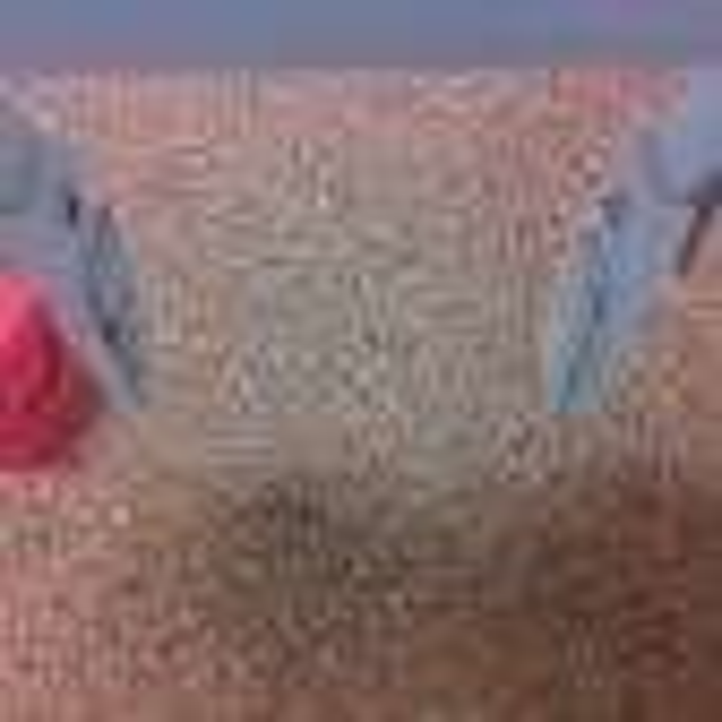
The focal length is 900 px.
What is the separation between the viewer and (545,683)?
0.185 metres

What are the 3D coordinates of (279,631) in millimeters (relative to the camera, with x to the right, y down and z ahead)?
(-20, 59, 197)

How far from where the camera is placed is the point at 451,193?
305 millimetres

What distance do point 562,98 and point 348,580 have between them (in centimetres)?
21.7

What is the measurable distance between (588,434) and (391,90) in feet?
0.601

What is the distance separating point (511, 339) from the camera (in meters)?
0.254

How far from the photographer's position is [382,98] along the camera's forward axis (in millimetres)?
351

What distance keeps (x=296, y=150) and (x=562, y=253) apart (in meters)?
0.109

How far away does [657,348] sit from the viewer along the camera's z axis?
0.249m

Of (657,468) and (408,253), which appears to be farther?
(408,253)

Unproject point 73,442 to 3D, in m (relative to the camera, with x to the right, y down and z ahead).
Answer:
(-0.078, 0.021, 0.238)

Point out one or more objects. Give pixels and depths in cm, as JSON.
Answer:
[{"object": "pink block", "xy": [38, 365], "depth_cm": 22.6}]

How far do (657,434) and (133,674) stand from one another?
0.136 meters

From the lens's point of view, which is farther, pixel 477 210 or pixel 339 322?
pixel 477 210

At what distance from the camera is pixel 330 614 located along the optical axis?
0.652 ft

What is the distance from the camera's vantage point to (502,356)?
25.0 centimetres

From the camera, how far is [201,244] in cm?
29.3
